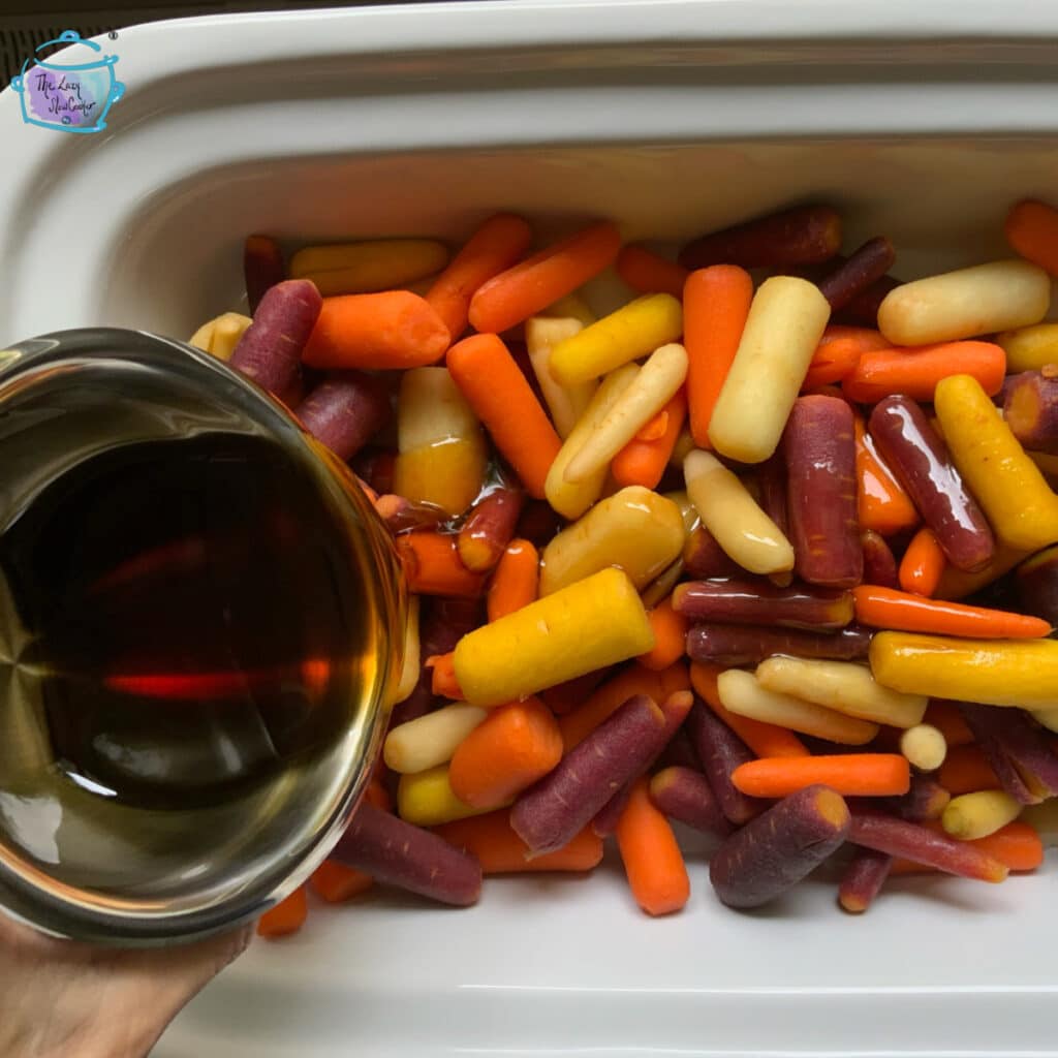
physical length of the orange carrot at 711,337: 5.1 cm
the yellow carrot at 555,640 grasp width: 2.2 cm
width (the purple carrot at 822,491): 1.8 cm
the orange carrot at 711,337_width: 1.6 cm
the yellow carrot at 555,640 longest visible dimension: 5.3 cm
